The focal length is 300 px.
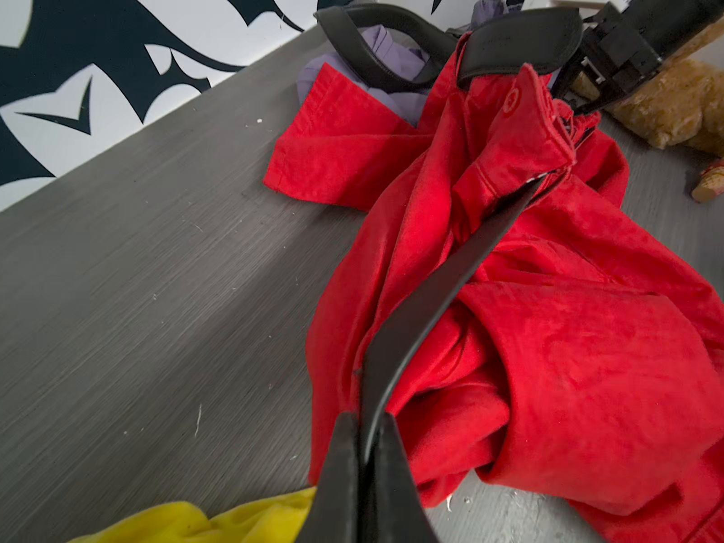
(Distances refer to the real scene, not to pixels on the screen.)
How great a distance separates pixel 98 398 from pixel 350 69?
44.9cm

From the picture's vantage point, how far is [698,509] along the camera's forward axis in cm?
20.4

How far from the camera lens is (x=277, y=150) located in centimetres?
34.8

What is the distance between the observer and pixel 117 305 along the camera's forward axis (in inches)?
11.69

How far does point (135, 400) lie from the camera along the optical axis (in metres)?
0.26

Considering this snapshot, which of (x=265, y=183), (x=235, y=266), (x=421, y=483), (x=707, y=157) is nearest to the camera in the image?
(x=421, y=483)

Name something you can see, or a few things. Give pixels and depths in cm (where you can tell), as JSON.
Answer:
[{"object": "grey wood-grain worktop", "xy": [104, 305], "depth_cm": 29.6}, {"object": "black leather belt", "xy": [438, 292]}, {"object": "crumpled red cotton trousers", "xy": [574, 353]}]

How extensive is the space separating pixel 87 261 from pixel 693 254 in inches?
27.03

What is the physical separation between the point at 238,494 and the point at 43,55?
463mm

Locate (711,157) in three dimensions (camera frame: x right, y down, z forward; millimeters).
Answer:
(513, -157, 446)

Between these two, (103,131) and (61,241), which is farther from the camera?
(103,131)

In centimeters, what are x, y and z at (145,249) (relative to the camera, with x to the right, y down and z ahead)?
(-23.5, -2.3, 32.7)

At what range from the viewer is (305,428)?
0.26 metres

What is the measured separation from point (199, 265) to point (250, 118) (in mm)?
229

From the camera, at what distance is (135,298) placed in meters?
0.30

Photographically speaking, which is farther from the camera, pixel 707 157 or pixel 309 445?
pixel 707 157

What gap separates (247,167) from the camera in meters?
0.39

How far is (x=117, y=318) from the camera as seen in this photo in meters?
0.29
